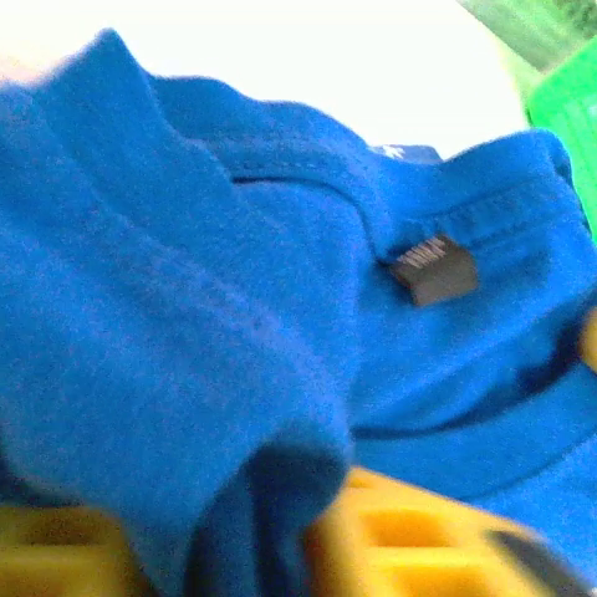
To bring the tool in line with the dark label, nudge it right.
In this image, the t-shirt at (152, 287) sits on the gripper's left.
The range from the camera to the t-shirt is 7.0 cm.
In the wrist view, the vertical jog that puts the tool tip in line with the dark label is 2.6 cm up.
